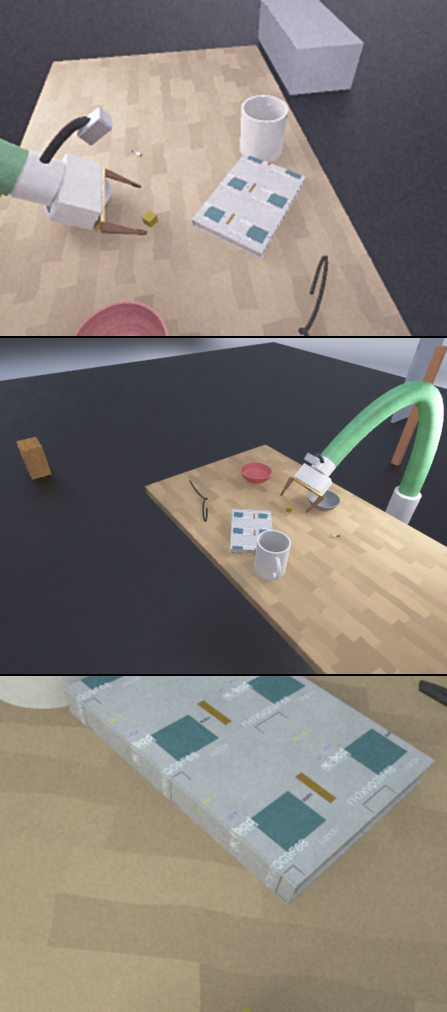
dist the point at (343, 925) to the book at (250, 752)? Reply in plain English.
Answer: It's about 10.9 cm.
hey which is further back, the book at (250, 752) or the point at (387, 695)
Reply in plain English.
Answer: The point at (387, 695) lies farther out.
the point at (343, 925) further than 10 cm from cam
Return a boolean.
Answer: true
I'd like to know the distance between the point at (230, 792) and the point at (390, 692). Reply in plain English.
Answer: Roughly 17.4 cm in a straight line.
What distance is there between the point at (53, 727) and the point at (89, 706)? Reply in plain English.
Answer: Roughly 3.1 cm.
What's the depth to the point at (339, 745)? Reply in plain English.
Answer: The point at (339, 745) sits about 25.6 cm away.
